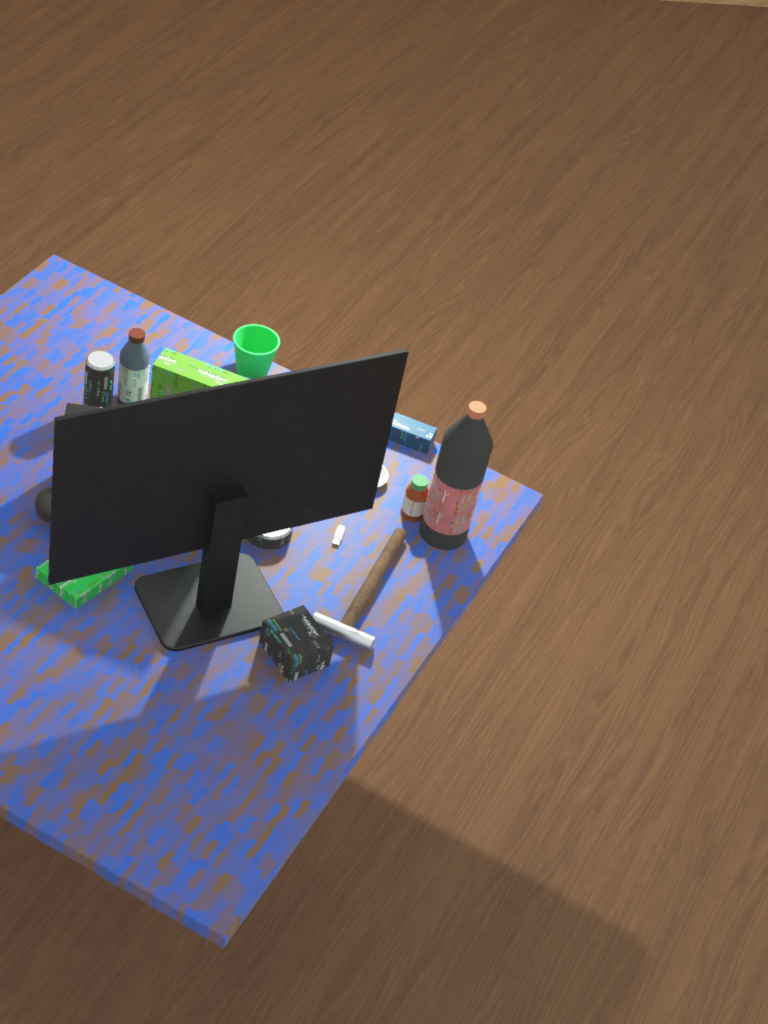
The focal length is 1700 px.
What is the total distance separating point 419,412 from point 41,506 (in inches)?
63.87

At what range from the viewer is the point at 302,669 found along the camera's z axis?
2.800 metres

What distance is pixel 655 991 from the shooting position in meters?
3.302

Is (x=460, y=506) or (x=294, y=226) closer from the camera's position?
(x=460, y=506)

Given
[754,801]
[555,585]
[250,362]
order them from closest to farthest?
[250,362], [754,801], [555,585]

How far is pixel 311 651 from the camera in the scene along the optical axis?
9.138 ft

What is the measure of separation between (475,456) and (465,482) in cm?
6.2

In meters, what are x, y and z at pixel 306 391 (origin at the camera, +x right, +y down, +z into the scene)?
(-0.119, -0.185, 2.621)

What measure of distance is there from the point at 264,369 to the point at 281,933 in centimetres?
108.2

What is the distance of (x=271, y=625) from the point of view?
9.219ft

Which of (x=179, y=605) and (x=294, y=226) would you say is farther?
(x=294, y=226)

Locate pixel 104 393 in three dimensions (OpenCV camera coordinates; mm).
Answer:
(-510, -216, 3110)

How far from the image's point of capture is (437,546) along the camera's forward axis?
307.3cm

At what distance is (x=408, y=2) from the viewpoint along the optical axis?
5856 millimetres

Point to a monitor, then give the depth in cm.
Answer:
[217,485], 268.4 cm

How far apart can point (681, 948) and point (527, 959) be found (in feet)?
1.053

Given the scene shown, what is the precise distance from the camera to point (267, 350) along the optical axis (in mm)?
3330

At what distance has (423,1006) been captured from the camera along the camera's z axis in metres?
3.197
